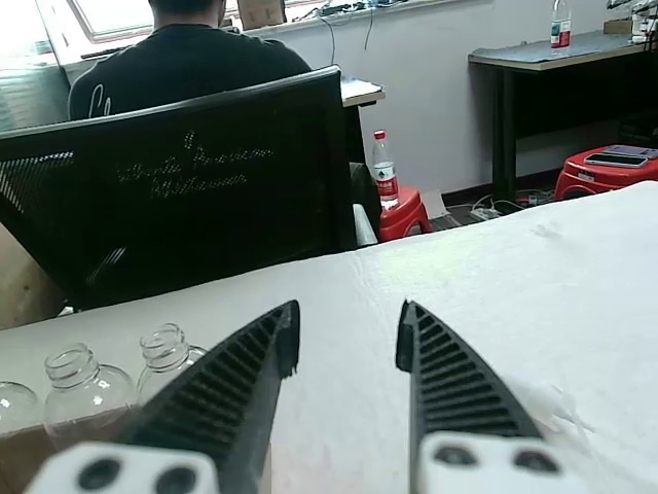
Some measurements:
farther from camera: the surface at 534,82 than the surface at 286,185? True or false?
True.
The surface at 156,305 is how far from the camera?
491mm.
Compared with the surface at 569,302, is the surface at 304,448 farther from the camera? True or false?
False.
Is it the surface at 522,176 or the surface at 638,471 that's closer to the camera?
The surface at 638,471.
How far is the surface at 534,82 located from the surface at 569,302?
1775mm.
